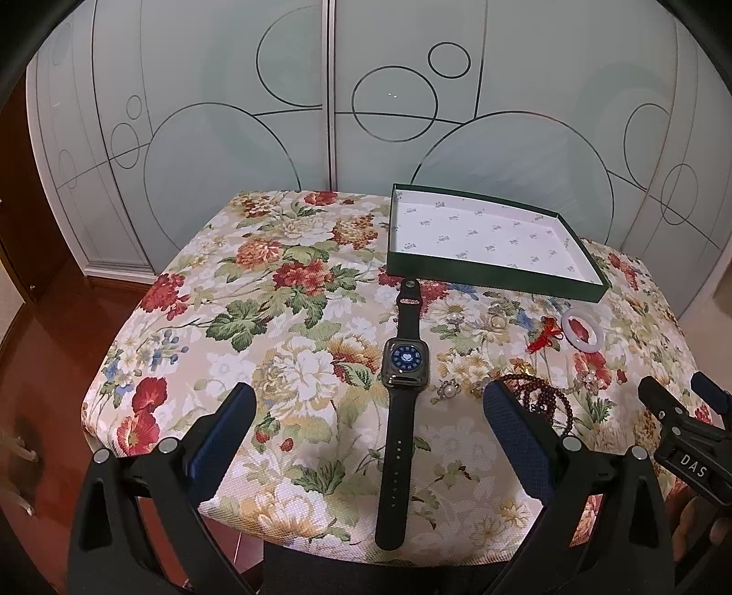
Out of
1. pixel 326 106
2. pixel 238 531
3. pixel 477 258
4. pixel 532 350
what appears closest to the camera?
pixel 238 531

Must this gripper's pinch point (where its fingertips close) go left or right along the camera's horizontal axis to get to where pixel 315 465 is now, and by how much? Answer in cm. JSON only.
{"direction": "left", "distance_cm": 4.1}

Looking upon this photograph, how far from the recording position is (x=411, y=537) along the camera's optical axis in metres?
0.149

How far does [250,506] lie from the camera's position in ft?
0.516

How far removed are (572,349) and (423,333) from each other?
0.610 feet

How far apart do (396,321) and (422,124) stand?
1.200 feet

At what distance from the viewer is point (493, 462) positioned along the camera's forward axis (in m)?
0.188

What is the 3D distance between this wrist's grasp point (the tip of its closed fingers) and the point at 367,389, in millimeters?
111

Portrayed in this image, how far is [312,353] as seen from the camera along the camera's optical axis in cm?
25.7

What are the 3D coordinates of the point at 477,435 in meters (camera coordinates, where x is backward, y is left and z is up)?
(-0.205, -0.091, -0.108)

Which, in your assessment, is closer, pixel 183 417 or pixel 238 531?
pixel 238 531

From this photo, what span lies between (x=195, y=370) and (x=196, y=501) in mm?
222

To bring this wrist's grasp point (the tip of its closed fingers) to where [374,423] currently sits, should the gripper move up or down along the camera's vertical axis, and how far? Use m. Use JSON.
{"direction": "down", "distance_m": 0.060}

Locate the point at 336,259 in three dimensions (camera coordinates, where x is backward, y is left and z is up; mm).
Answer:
(-351, 42, 60)

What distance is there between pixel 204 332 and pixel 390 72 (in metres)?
0.481

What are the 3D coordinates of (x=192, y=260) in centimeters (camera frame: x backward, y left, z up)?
(-35.1, 26.1, 6.9)

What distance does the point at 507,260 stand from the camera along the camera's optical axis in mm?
370

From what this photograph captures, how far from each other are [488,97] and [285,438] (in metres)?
0.558

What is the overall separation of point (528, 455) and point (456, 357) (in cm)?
19.3

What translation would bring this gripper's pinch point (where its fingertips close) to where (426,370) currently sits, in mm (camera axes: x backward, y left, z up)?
(-101, -49, -19)

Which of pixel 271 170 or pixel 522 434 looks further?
pixel 271 170

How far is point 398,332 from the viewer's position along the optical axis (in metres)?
0.276

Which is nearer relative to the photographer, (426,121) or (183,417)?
(183,417)

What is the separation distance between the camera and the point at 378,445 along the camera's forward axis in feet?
0.659

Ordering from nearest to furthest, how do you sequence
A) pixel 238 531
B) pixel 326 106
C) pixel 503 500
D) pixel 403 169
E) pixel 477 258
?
pixel 238 531 → pixel 503 500 → pixel 477 258 → pixel 326 106 → pixel 403 169

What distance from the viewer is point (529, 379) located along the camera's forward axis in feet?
0.769

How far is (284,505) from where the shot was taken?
0.161 m
